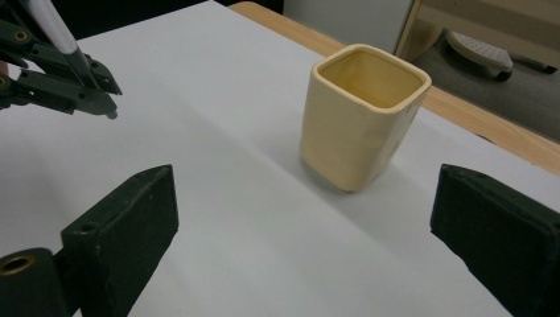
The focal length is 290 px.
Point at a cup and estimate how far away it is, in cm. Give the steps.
Location: (367, 87)
Edge pixels: (322, 175), (384, 52)
Size in pixels = sqrt((384 - 322)^2 + (175 - 52)^2) = 138 px
Physical size ≈ 12.7 cm
Distance = focal length * physical size / size in pixels = 290 * 12.7 / 138 = 26.7 cm
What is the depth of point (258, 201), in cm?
27.7
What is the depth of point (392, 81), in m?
0.264
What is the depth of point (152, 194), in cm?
7.6
